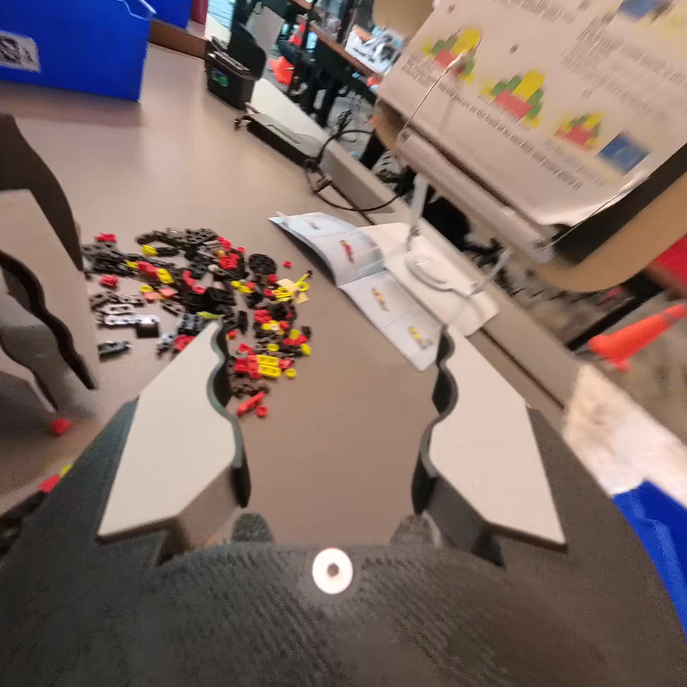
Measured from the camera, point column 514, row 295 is 2606 millimeters away.
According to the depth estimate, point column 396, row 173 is 1910 millimeters from the camera.
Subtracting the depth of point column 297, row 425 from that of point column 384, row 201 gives 381 millimeters.
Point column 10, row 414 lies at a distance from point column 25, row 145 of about 135 millimeters.
